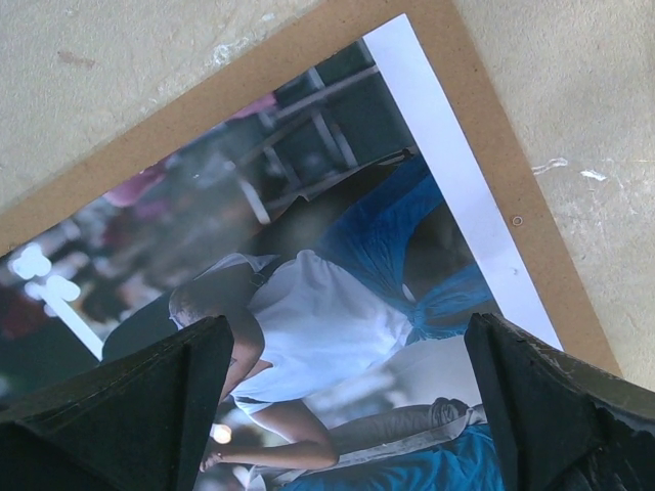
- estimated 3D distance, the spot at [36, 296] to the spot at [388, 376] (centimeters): 15.0
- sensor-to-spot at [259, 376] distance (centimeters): 19.6
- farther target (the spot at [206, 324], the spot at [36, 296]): spot at [36, 296]
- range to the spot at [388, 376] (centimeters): 18.9
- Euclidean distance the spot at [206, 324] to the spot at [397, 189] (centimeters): 8.1
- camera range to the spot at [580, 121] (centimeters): 15.2
